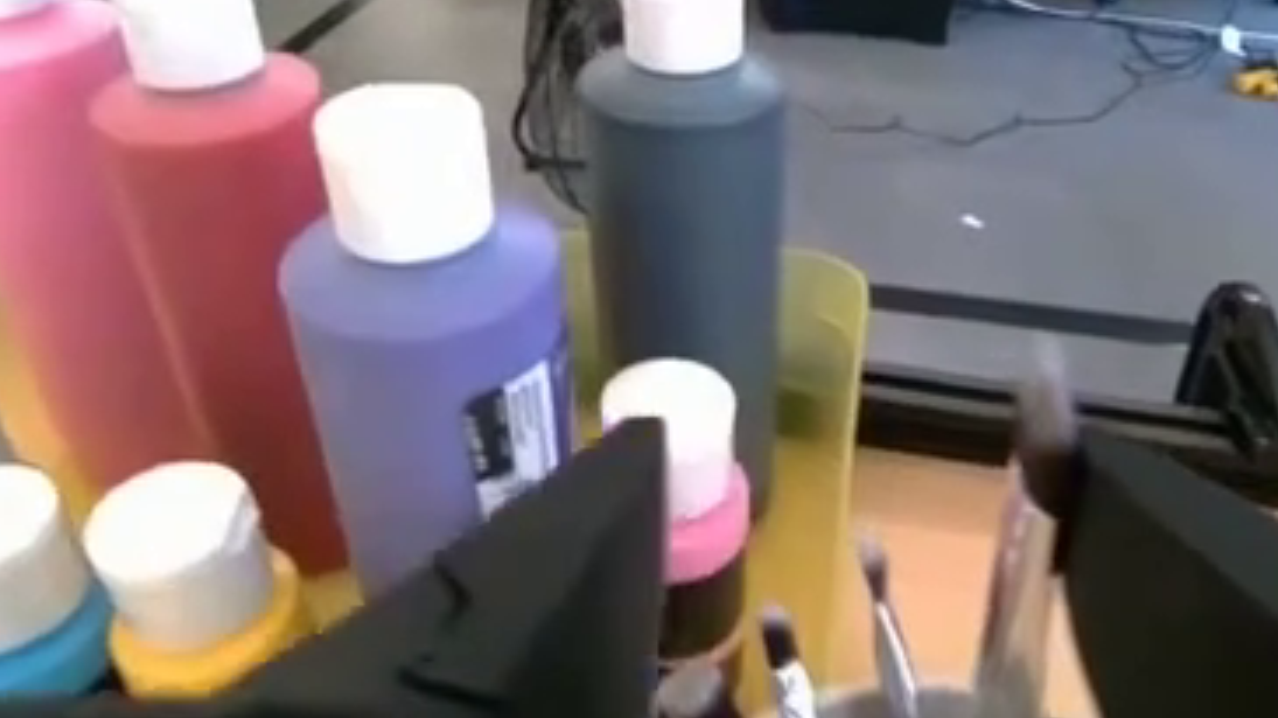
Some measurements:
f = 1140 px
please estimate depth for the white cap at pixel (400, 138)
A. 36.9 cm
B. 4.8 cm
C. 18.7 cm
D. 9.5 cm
C.
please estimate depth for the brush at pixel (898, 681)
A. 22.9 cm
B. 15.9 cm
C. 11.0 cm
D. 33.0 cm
B.
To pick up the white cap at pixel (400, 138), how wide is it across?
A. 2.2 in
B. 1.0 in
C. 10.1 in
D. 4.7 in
B.
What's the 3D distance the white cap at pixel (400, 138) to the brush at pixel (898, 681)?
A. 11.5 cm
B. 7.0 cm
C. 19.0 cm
A.
